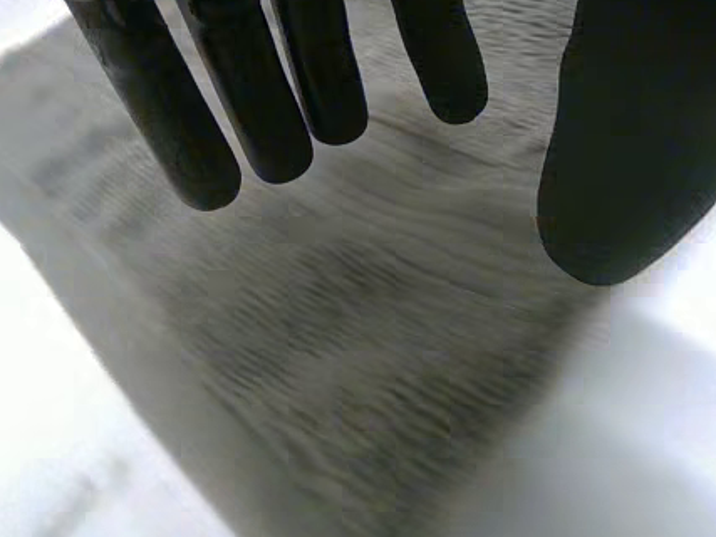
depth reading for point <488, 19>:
207 mm
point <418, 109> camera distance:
196 mm
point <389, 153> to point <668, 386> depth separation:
68 mm
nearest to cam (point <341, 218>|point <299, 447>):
Point <299, 447>
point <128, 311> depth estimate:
199 mm
